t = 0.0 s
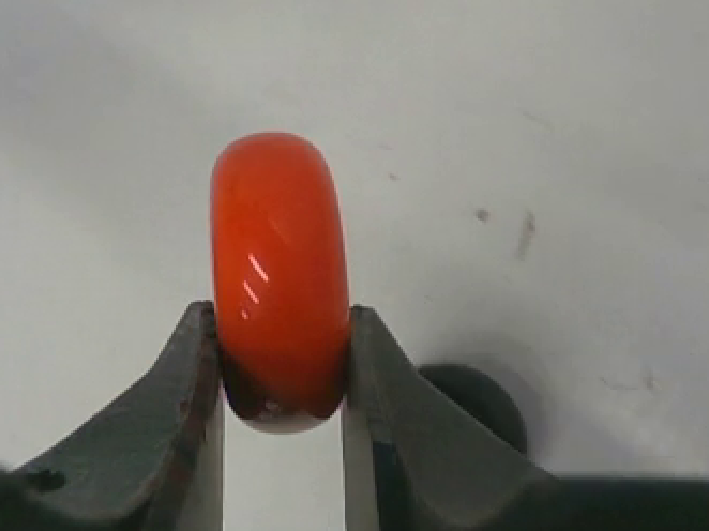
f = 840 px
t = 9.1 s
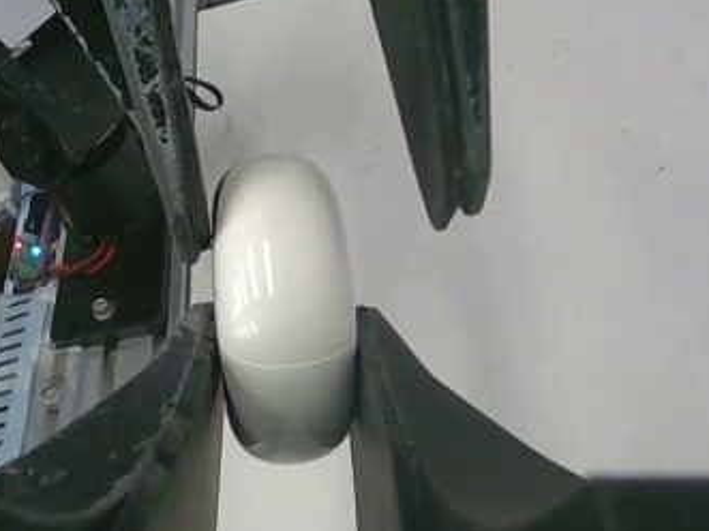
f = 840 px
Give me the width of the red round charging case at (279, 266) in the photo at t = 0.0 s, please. About 2.0 centimetres
